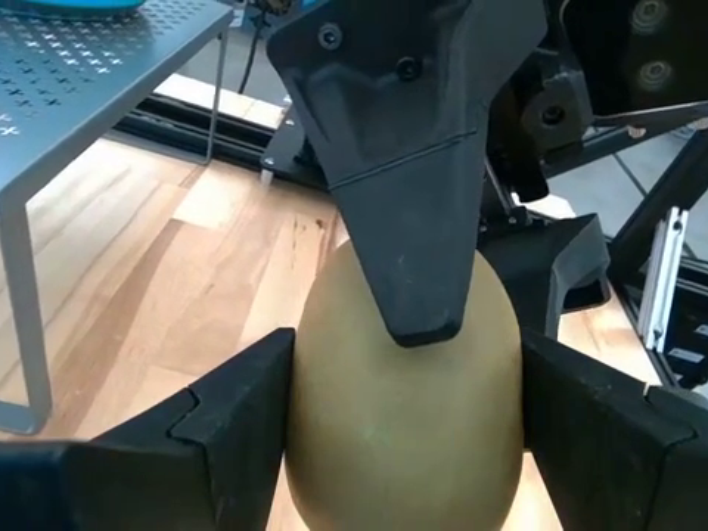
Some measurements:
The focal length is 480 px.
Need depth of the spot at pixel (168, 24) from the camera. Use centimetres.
~32.8 cm
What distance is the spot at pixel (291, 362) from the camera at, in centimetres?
~9.8 cm
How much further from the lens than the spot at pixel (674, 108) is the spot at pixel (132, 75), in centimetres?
~11.5 cm
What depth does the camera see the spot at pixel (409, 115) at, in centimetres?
~8.9 cm
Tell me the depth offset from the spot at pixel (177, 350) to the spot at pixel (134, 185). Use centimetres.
~12.1 cm
